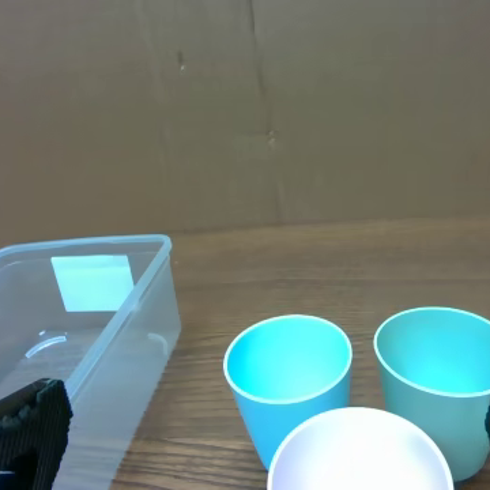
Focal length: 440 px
Which way should the camera pan to bring the container at pixel (x=56, y=312) to the middle of the frame: left or right?
(1) right
(2) left
(2)
Is the part of the container at pixel (x=56, y=312) lost if only the right half of the frame is kept?
(1) no
(2) yes
(2)
If the robot kept only the left half of the image, would the green cup at pixel (x=447, y=353) still be visible?
(1) yes
(2) no
(2)
